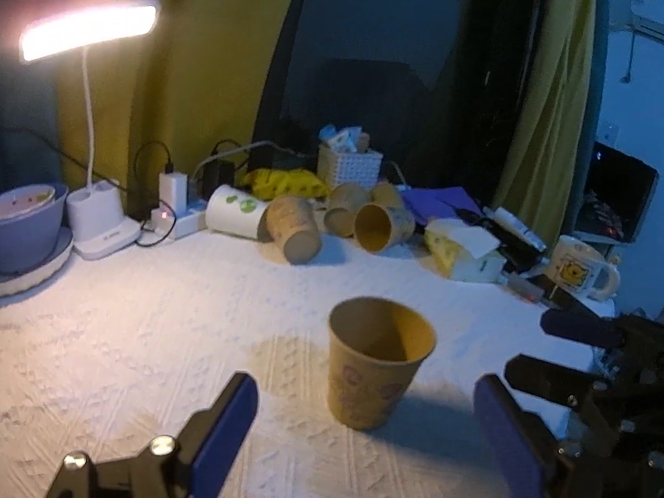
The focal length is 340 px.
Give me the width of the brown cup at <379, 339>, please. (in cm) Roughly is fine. 6cm
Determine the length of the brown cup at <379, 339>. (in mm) 94mm
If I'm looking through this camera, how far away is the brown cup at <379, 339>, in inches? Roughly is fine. 10in
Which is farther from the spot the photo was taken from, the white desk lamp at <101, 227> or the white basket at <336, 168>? the white basket
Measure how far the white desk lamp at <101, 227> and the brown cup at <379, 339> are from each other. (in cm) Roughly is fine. 41cm
